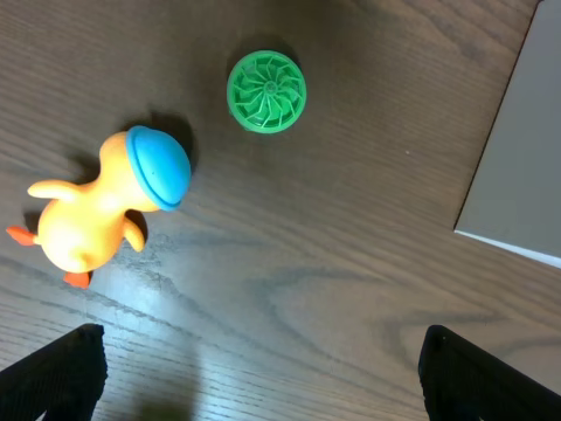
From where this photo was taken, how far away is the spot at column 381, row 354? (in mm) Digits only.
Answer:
311
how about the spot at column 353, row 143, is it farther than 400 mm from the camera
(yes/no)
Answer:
no
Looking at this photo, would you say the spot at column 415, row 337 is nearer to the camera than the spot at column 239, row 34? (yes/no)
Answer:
no
